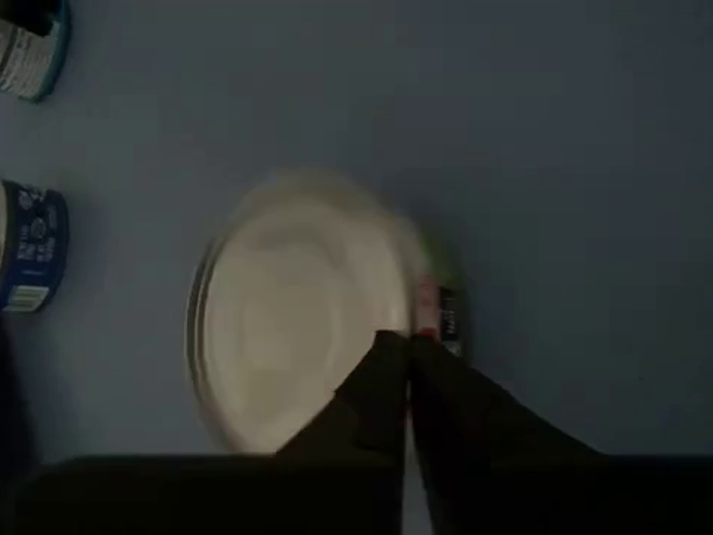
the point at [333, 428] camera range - 6.3 cm
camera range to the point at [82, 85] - 31.6 cm
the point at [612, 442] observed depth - 10.7 cm
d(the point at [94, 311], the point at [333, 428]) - 25.2 cm
